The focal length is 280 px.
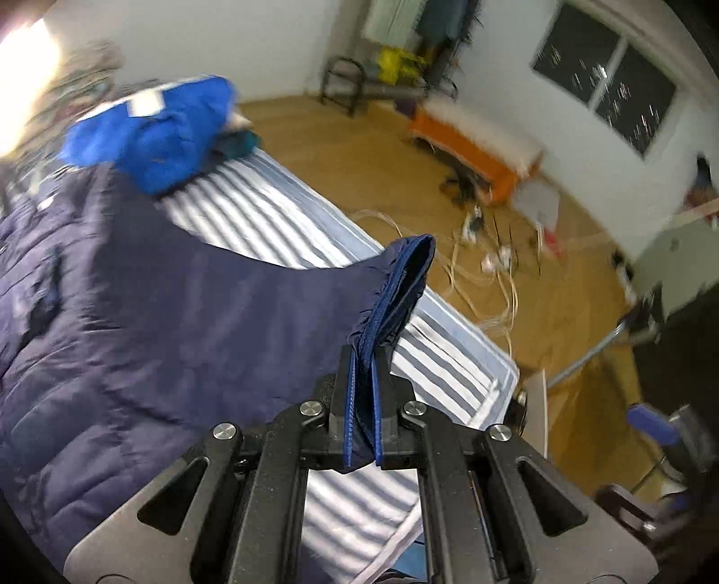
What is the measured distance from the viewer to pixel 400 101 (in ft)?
4.87

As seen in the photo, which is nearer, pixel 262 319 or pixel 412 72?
pixel 262 319

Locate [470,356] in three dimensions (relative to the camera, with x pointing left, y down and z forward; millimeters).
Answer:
(-128, 84, 292)

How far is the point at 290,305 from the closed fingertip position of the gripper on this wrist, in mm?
138

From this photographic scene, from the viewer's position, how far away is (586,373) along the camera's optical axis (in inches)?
29.86

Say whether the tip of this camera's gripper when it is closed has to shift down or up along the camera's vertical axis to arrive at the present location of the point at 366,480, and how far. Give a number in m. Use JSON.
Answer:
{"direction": "down", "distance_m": 0.131}

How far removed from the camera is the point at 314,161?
1.06m

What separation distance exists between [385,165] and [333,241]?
960 mm

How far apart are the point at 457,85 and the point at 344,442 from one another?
3148 millimetres

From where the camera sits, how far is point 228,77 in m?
1.17

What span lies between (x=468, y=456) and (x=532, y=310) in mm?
992

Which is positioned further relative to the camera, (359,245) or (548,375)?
(548,375)

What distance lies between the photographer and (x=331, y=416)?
0.242 ft

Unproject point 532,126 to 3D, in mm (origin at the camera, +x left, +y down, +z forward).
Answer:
(-1708, -1559, 1989)

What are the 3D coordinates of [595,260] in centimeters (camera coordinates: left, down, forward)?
(-166.5, -16.5, 140.9)

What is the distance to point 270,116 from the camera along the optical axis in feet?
4.23

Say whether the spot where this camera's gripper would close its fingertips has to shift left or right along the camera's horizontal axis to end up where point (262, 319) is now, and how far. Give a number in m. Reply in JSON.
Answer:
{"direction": "left", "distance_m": 0.088}

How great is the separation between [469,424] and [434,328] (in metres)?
0.12

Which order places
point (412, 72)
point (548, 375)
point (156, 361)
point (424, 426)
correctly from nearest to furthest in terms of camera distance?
point (424, 426)
point (156, 361)
point (548, 375)
point (412, 72)

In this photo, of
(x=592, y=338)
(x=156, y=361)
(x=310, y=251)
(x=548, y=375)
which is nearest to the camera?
(x=156, y=361)

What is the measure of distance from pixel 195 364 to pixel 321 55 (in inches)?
85.46

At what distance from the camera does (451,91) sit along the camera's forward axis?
2204 mm

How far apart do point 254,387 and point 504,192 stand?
4.708 ft

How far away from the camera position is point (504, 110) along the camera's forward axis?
2069 millimetres

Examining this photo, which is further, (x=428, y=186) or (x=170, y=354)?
(x=428, y=186)

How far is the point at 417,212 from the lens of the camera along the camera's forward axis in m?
1.00

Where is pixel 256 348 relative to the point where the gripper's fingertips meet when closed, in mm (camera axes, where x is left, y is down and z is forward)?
(89, 21, 93)
